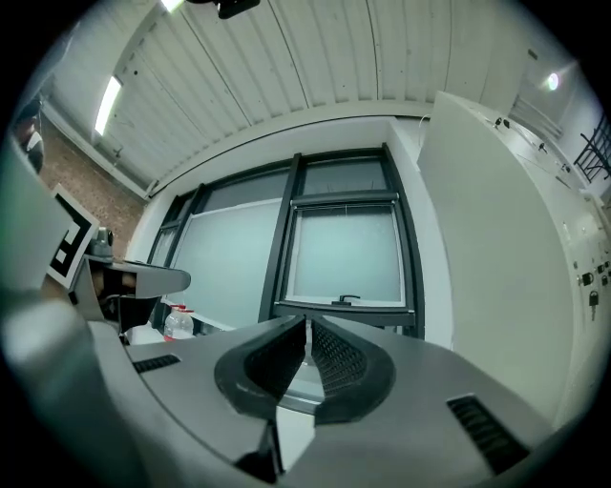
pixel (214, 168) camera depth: 1.665m
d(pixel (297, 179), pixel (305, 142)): 0.457m
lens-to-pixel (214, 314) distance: 1.037m
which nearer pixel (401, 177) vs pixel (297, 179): Pixel (401, 177)
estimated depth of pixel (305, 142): 1.329m
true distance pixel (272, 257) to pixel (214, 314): 0.754m
